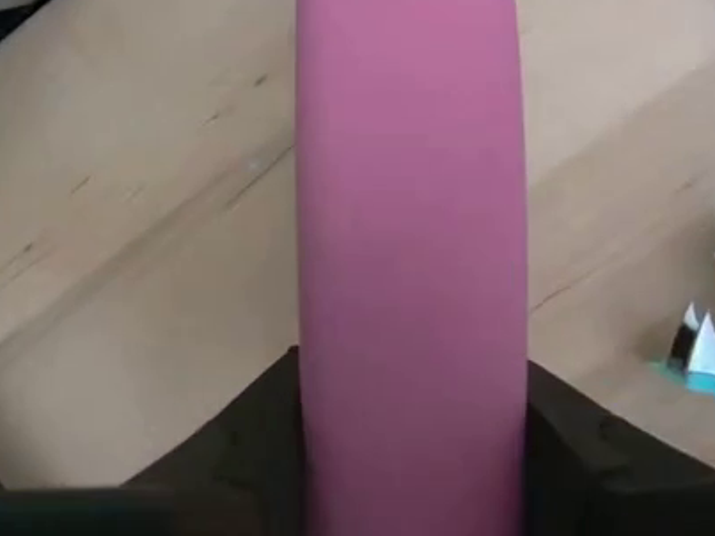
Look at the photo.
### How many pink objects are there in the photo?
There is one pink object.

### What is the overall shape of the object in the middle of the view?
Long and rectangular

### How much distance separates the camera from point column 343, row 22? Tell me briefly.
0.080 metres, roughly.

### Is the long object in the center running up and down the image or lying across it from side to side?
Running up and down

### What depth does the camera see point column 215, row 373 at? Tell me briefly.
That's 0.154 metres.

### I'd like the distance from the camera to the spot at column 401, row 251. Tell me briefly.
Around 0.079 metres.

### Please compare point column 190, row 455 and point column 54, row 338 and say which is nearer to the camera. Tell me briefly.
It's point column 190, row 455.

